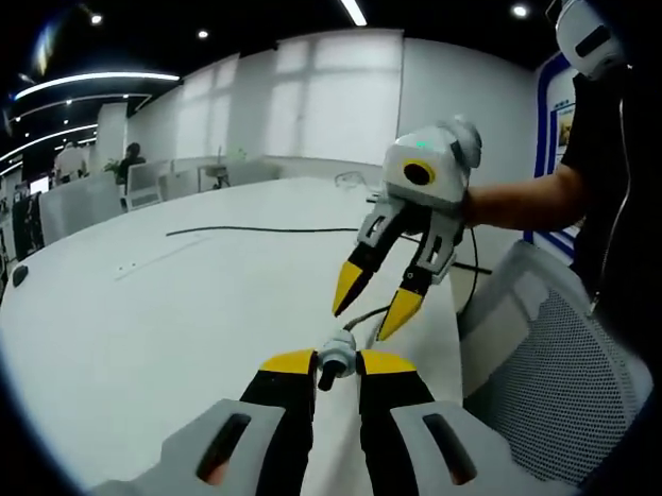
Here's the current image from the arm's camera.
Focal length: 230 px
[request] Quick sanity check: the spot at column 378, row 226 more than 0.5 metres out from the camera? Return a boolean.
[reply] False
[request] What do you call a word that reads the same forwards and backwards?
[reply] A word that reads the same in both directions is called a palindrome.
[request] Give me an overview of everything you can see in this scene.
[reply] Two grippers with yellow-tipped black fingers are working over a white table, and the nearer one holds a small grey and black fitting. A person's arm reaches in from the right beside a grey mesh chair, and a dark cable lies across the table. Behind it is an office with white walls, pale window blinds, a dark ceiling with strip lights and a couple of people in the distance.
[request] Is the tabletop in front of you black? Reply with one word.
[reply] No
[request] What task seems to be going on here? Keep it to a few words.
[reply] Handling a cable with two grippers
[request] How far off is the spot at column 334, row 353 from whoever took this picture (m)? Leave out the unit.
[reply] 0.11
